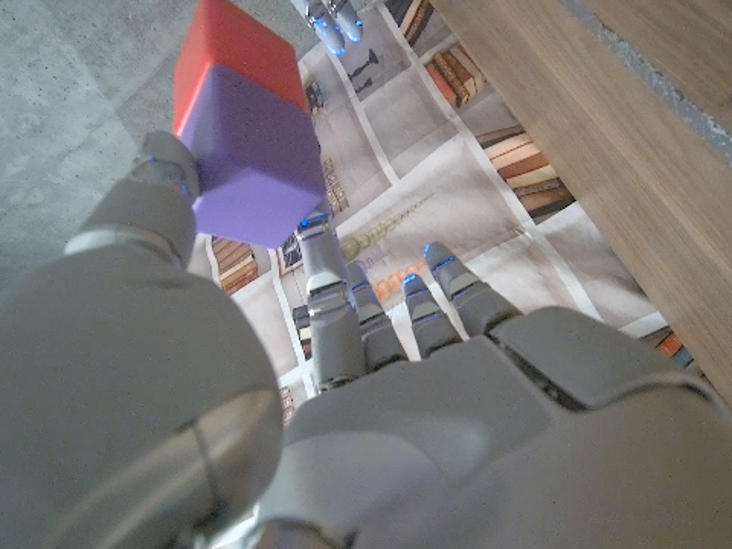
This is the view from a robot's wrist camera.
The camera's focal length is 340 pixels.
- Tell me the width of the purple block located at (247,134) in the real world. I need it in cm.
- 5.5 centimetres.
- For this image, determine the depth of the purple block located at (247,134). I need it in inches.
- 4.6 inches.
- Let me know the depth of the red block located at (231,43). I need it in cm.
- 13.1 centimetres.
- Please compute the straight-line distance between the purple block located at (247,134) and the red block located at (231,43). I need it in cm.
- 4.2 centimetres.
